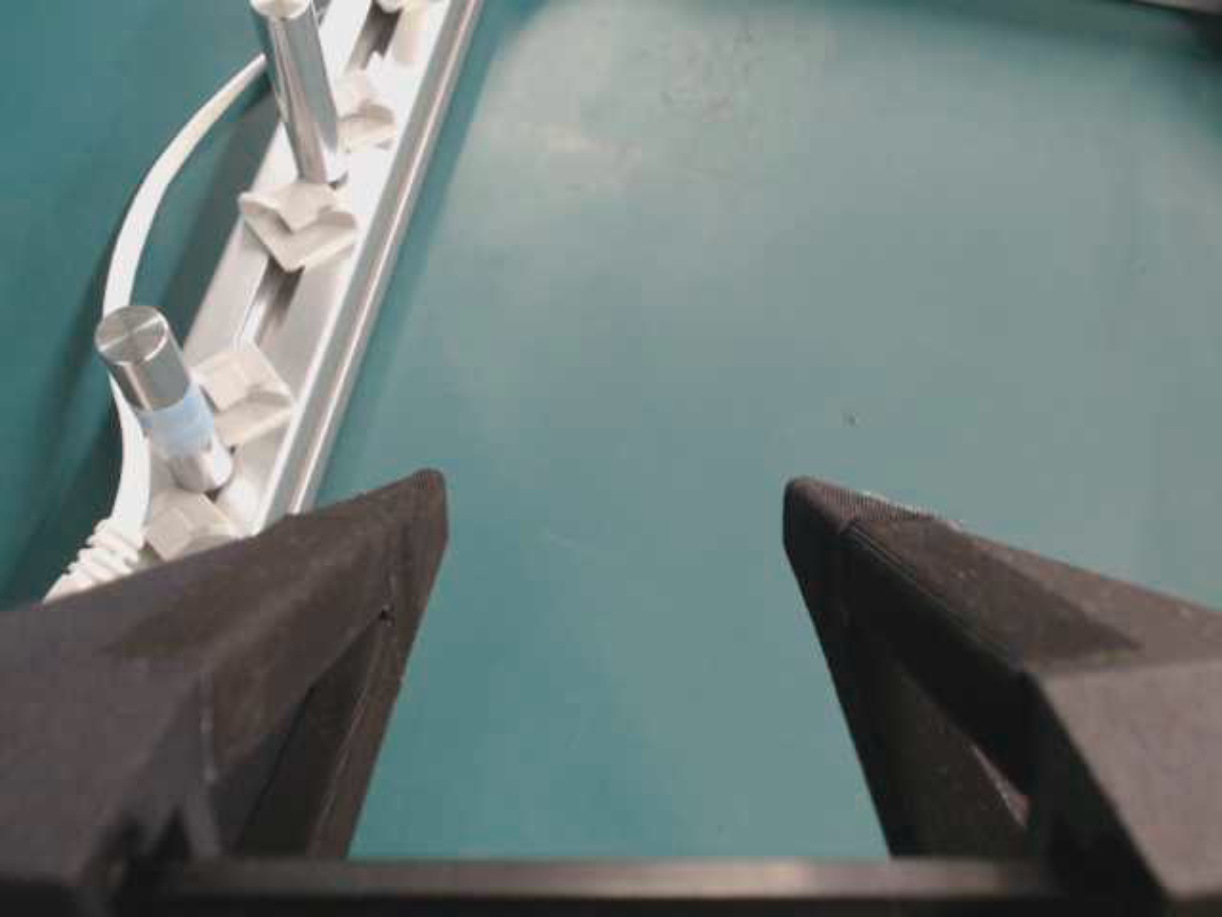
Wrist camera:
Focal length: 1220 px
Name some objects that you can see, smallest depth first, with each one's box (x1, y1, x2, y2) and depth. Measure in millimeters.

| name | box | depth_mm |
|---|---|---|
| metal cylinder | [95, 306, 233, 493] | 199 |
| white cable | [48, 55, 265, 598] | 224 |
| white plastic clip | [145, 489, 239, 562] | 235 |
| metal cylinder | [250, 0, 348, 183] | 237 |
| white plastic clip | [193, 344, 292, 449] | 250 |
| silver aluminum rail | [185, 0, 481, 535] | 264 |
| white plastic clip | [239, 180, 357, 271] | 270 |
| white plastic clip | [334, 55, 397, 153] | 288 |

